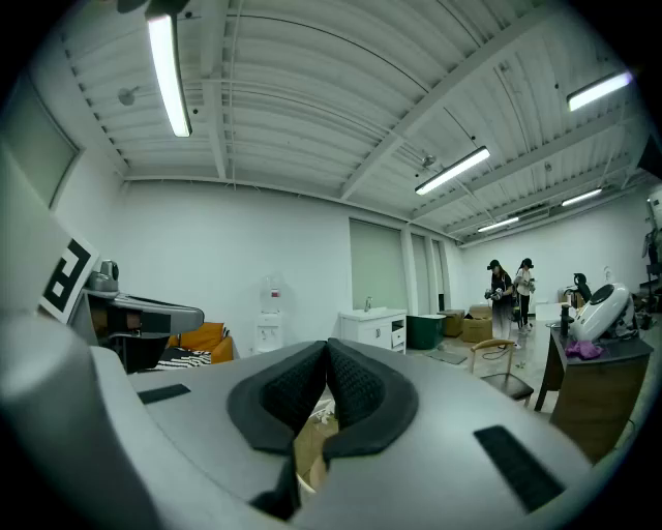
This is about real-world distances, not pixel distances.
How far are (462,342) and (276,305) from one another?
3.367m

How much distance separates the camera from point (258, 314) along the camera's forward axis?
1697mm

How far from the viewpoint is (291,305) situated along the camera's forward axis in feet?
6.848

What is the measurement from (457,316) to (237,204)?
4.605m

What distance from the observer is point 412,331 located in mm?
2443

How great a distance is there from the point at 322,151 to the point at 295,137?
397 mm

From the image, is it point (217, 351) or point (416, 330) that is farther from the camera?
point (416, 330)

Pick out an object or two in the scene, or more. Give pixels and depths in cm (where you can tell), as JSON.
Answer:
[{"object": "white cabinet", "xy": [371, 327], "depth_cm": 200.4}, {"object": "water dispenser", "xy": [270, 317]}]

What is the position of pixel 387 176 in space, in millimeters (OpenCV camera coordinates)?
(901, -1348, 2222)

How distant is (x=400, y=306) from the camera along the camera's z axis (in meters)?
3.070

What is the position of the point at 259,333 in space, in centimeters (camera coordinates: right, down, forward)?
(-80.2, 81.4, 157.0)

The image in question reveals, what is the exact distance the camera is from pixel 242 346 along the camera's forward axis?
1723 millimetres

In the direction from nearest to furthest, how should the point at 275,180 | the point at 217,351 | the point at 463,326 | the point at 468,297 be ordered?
the point at 217,351 → the point at 275,180 → the point at 463,326 → the point at 468,297

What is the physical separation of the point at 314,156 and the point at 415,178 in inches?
64.43

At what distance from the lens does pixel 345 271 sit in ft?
8.343

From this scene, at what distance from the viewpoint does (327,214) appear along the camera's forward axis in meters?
2.612

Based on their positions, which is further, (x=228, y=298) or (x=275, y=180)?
(x=275, y=180)

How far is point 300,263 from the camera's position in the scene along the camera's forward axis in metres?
2.263
